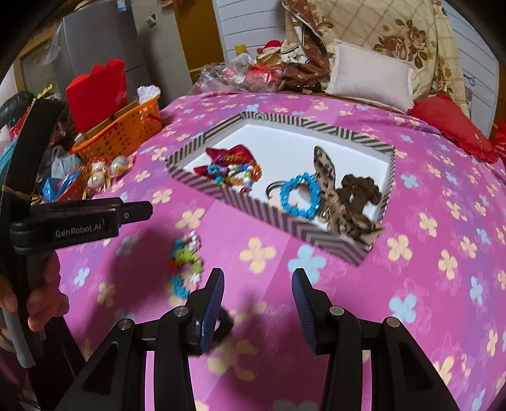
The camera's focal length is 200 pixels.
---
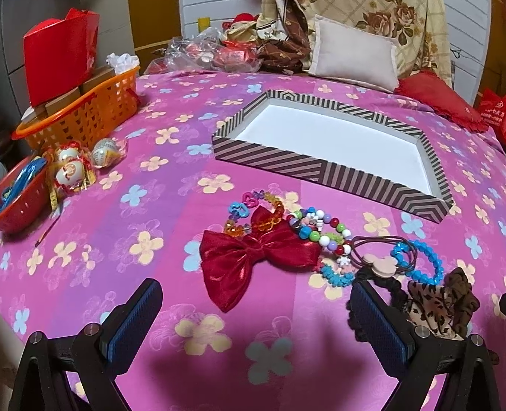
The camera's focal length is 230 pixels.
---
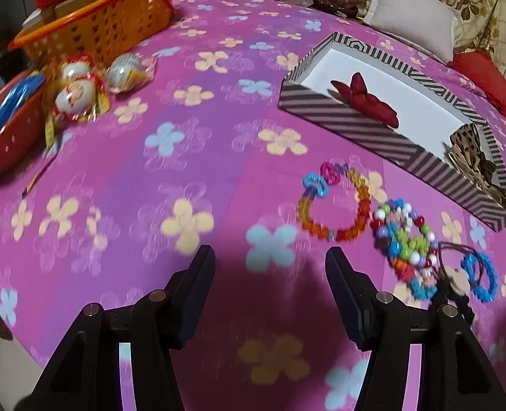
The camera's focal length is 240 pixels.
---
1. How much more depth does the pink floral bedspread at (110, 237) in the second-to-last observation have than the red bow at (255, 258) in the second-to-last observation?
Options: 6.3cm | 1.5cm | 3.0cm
3.0cm
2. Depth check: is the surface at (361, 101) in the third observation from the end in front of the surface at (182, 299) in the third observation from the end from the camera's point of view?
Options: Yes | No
No
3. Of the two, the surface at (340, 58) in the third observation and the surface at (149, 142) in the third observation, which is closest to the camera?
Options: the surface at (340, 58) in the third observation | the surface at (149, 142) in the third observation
the surface at (149, 142) in the third observation
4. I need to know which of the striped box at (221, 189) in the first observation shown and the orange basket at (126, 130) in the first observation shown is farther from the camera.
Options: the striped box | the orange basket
the orange basket
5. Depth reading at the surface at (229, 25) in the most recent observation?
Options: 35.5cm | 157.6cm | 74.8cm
35.5cm
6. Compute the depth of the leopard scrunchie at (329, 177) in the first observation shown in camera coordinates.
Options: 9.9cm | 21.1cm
21.1cm
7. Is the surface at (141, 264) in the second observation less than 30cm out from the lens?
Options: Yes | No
Yes
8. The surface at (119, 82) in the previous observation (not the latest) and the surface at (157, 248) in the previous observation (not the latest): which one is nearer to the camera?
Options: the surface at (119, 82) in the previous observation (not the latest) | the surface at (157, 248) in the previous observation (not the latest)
the surface at (157, 248) in the previous observation (not the latest)
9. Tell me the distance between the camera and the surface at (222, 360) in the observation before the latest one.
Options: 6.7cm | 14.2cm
14.2cm
